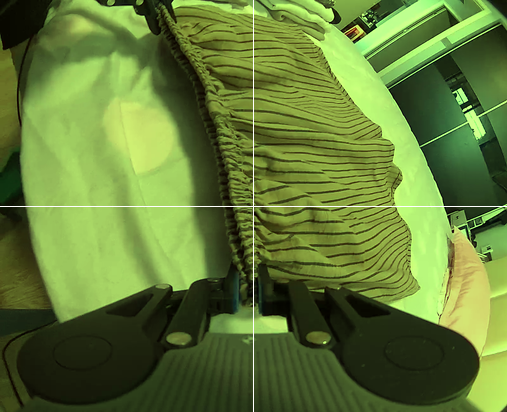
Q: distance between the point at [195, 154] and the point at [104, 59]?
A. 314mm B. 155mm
B. 155mm

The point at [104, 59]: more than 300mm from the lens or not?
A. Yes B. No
B. No

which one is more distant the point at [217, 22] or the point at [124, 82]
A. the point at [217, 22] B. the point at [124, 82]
A. the point at [217, 22]

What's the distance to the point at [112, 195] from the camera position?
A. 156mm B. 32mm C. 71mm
A. 156mm

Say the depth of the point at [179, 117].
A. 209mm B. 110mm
A. 209mm

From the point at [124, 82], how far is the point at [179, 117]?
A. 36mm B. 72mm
B. 72mm

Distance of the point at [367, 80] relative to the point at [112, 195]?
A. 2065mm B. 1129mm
B. 1129mm

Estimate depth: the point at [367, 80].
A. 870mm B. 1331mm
A. 870mm

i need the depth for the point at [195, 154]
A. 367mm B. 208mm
B. 208mm

